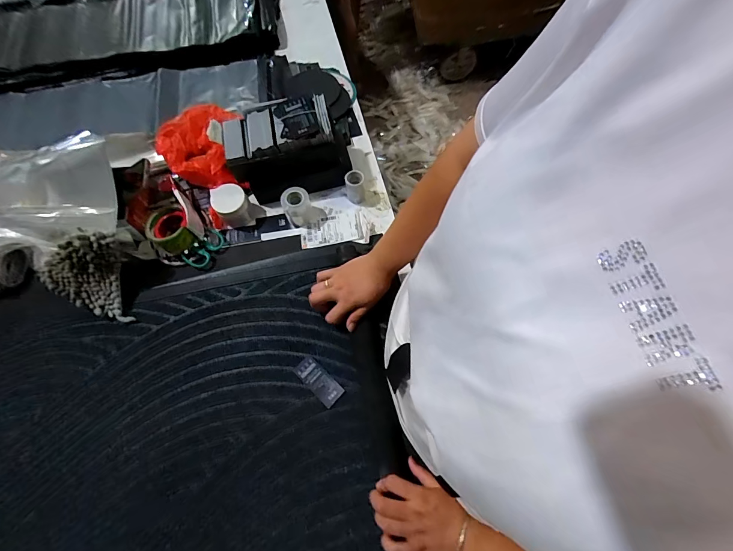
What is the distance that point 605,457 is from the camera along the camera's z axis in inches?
6.11

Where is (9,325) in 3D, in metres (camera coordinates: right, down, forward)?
(-0.670, 0.093, 0.648)

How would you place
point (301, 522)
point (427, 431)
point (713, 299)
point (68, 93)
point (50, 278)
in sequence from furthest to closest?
1. point (68, 93)
2. point (50, 278)
3. point (301, 522)
4. point (427, 431)
5. point (713, 299)

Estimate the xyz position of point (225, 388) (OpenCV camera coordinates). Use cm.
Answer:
(-24.3, 19.3, 59.4)

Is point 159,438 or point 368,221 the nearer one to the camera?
point 159,438

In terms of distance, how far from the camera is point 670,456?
0.462 ft

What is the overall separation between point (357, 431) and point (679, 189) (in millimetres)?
533

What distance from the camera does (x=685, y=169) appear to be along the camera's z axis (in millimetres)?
151

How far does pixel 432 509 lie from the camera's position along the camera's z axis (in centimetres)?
47.0

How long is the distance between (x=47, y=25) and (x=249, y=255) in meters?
0.875

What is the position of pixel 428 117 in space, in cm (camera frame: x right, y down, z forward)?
(30.8, -78.9, 172.9)

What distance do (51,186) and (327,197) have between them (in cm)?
55.6

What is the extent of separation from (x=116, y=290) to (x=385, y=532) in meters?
0.598

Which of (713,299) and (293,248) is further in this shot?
(293,248)

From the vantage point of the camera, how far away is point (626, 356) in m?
0.163

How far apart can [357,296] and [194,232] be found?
13.97 inches

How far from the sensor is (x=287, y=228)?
2.372ft

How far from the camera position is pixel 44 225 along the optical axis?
2.077 feet

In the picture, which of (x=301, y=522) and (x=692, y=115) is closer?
(x=692, y=115)

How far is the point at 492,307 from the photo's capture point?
212mm

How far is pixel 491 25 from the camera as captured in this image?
4.980 ft

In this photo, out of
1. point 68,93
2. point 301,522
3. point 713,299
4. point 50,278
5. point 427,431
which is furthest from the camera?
point 68,93

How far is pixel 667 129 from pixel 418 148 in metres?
1.605
